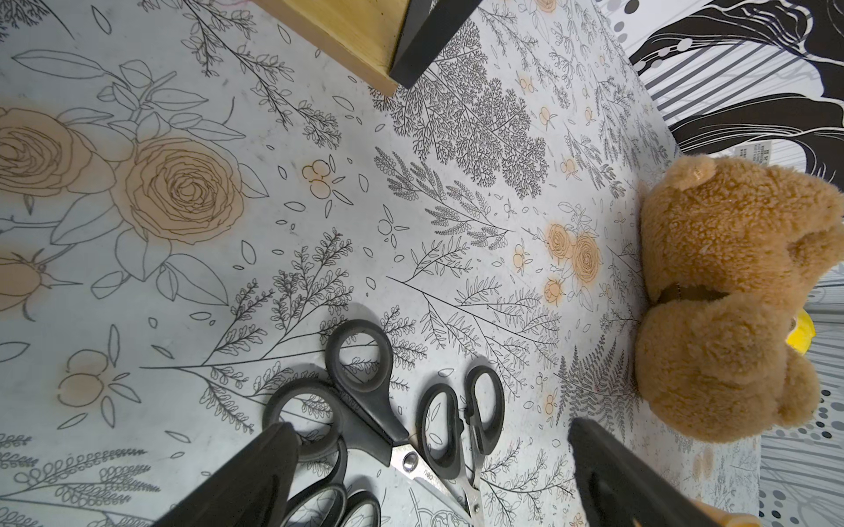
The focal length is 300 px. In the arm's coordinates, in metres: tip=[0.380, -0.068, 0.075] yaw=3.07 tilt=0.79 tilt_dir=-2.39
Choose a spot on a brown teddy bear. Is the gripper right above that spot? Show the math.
Brown teddy bear: pixel (743, 229)
Where the gripper would land: (362, 388)
Offset right in the picture ~ 0.293 m
Offset up in the picture ~ 0.088 m
Picture right, in the arm's axes = (cos(yaw), sin(yaw)) = (cos(3.07), sin(3.07)) = (-0.997, 0.072)
Picture up, in the arm's axes = (-sin(yaw), cos(yaw)) = (-0.072, -0.997)
Move = offset right * picture right + offset up * picture up = 0.293 * (-0.997, 0.072) + 0.088 * (-0.072, -0.997) = (-0.298, -0.067) m
New position = tip + move = (0.380, -0.068) + (-0.298, -0.067) = (0.082, -0.135) m
Length of the move = sqrt((-0.298)**2 + (-0.067)**2) = 0.305 m
Lined up (within 0.02 m)? 0.305 >= 0.02, so no
